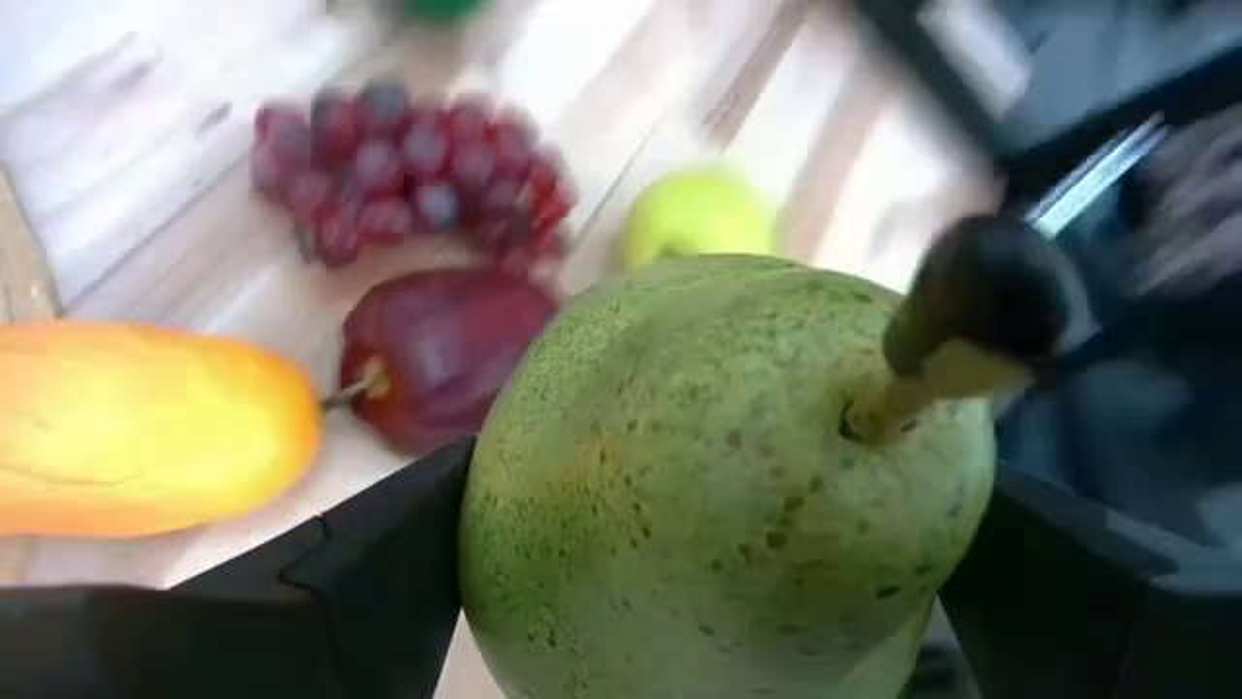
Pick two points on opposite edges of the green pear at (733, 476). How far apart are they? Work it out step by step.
Real size ≈ 6.4 cm
Opposite edges: (468, 476), (992, 476)
Apparent size = 992 - 468 = 524 px
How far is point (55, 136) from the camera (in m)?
0.211
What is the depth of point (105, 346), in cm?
16.6
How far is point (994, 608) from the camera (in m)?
0.080
